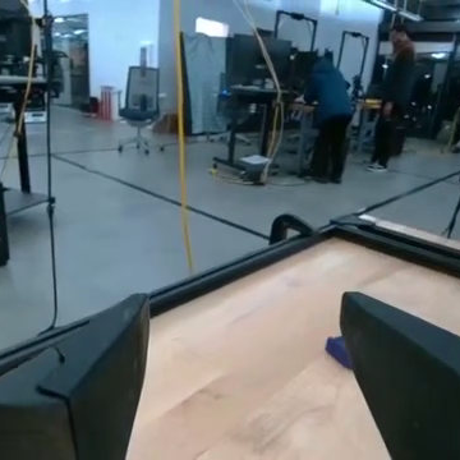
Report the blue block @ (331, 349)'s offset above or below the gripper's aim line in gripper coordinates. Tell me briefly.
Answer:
Move the gripper 0.193 metres down.
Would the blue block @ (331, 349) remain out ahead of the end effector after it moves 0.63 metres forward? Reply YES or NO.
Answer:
NO
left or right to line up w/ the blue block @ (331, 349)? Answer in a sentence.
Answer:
To reach the blue block @ (331, 349), the hand has to go right.
